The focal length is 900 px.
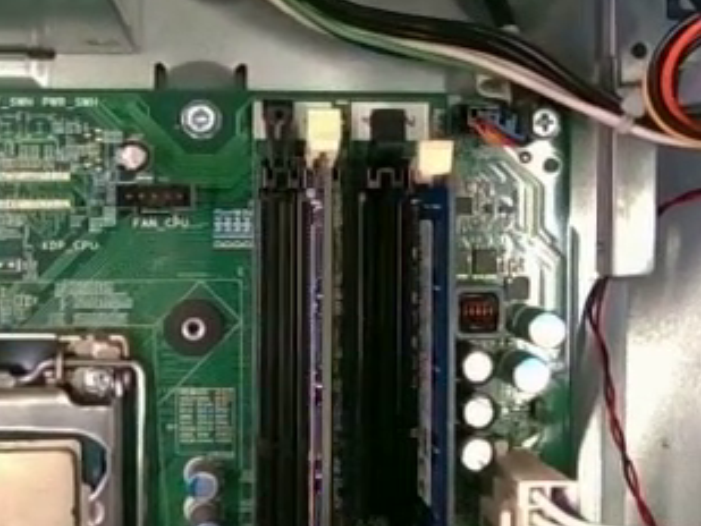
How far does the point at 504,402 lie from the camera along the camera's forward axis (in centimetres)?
19.1

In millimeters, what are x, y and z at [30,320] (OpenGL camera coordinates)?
(-65, -12, -180)

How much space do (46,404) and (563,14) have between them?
140 millimetres

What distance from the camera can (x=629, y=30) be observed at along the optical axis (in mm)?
201

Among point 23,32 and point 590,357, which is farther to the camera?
point 590,357

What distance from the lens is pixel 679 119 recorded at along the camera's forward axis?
0.580 feet

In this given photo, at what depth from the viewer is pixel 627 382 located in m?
0.22

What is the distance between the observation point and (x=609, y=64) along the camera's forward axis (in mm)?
202

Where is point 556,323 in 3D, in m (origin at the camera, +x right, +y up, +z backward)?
(0.042, -0.012, -0.190)

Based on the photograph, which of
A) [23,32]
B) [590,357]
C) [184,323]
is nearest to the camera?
[23,32]

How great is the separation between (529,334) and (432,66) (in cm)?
6.0

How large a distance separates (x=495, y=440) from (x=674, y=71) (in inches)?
3.19

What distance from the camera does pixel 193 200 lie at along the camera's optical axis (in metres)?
0.18

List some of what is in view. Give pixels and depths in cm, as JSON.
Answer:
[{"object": "green motherboard", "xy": [1, 232], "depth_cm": 17.8}, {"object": "thin blue ram strip", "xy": [434, 345], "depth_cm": 17.0}, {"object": "processor socket", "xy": [10, 524], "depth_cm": 17.7}]

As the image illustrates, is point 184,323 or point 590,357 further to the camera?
point 590,357

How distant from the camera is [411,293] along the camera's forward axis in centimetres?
17.4

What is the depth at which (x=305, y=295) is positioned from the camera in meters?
0.18

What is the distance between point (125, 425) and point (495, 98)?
103 millimetres
